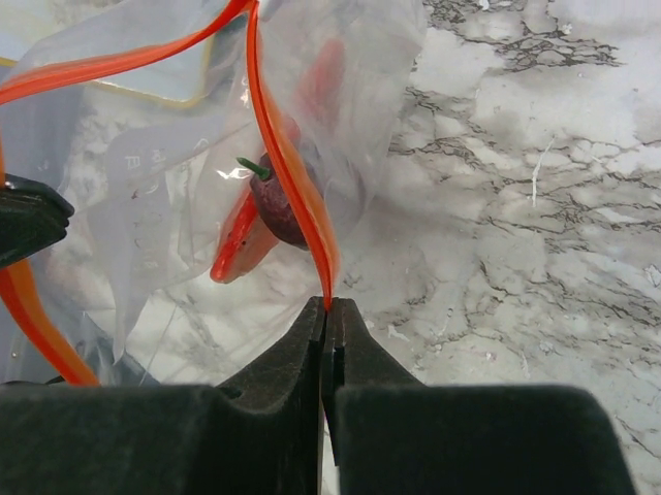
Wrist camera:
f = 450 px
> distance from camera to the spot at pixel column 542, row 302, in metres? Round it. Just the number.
0.26
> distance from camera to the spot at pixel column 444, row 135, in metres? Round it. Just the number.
0.29
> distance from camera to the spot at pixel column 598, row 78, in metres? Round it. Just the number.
0.24
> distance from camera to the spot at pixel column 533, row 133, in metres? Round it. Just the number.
0.26
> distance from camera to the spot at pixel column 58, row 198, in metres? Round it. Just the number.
0.14
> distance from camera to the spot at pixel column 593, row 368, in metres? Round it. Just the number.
0.24
